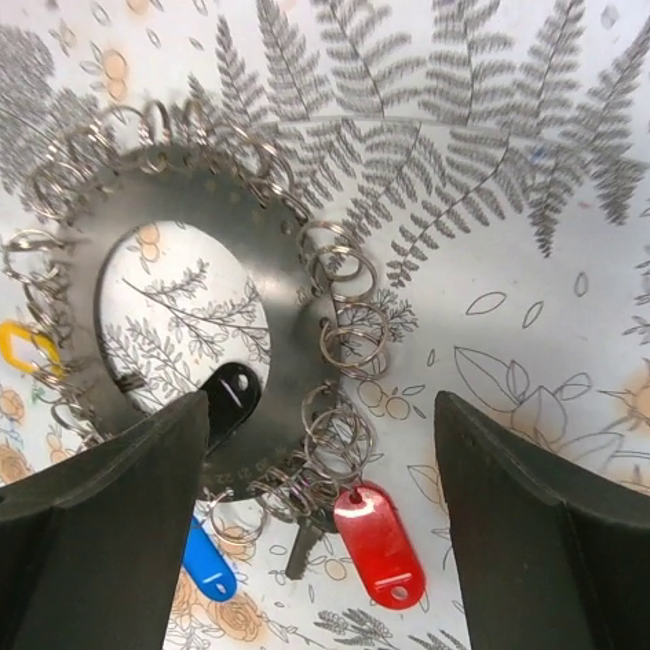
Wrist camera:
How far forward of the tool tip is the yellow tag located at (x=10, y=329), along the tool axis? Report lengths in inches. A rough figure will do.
3 inches
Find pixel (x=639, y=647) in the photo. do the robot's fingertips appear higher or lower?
Higher
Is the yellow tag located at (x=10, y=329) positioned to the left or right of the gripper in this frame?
Left
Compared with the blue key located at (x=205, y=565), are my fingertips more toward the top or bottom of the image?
Top
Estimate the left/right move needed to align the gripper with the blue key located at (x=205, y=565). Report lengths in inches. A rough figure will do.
2 inches left
